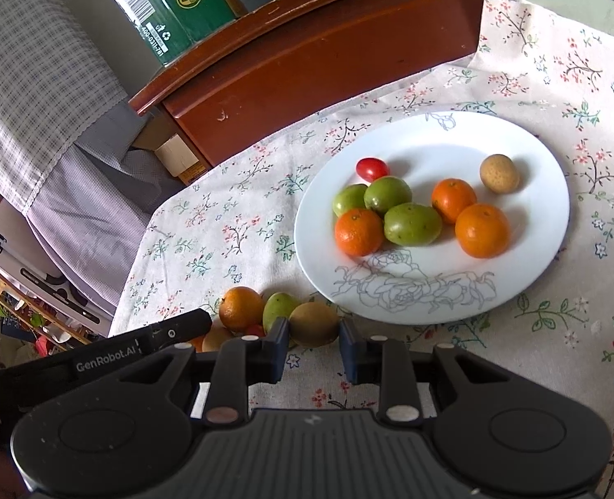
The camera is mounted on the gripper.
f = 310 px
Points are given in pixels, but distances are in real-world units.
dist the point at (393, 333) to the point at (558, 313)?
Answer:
9.5 cm
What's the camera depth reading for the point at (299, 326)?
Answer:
13.9 cm
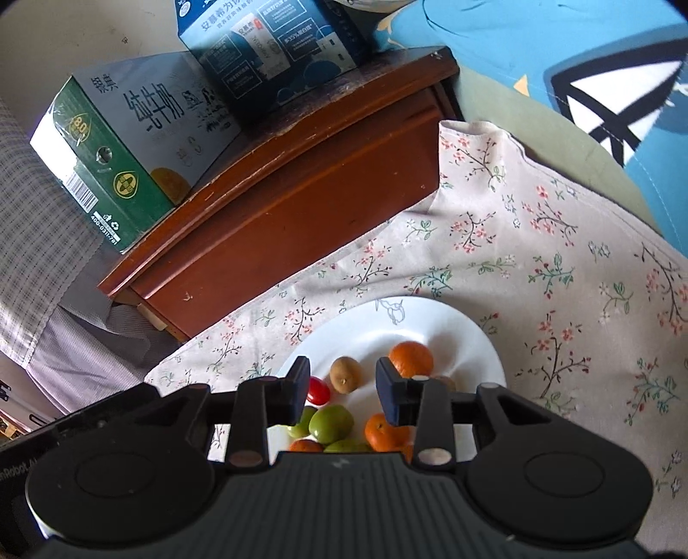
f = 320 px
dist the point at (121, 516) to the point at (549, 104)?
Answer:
25.0 cm
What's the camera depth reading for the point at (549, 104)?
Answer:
14.2 cm
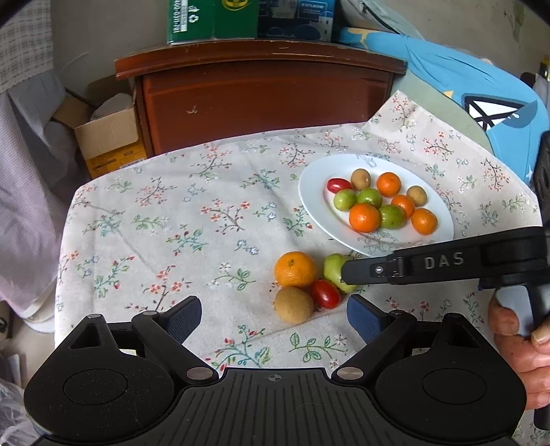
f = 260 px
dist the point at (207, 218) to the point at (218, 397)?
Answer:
23.3 cm
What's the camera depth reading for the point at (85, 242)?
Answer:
22.8 cm
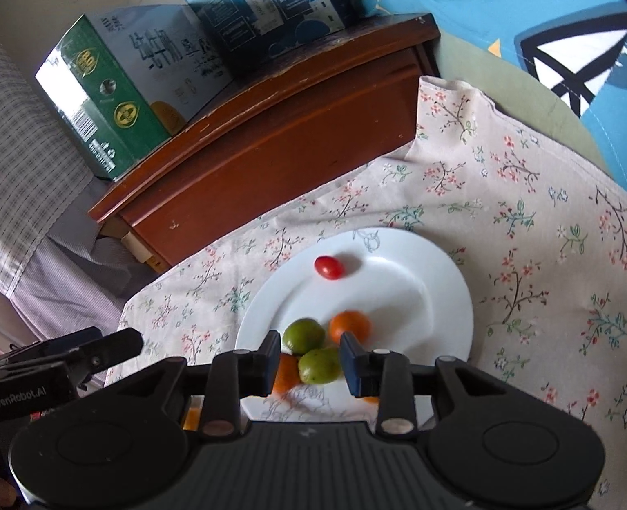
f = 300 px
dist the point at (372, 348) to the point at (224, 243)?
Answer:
26.4 cm
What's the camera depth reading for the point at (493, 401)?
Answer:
5.8 cm
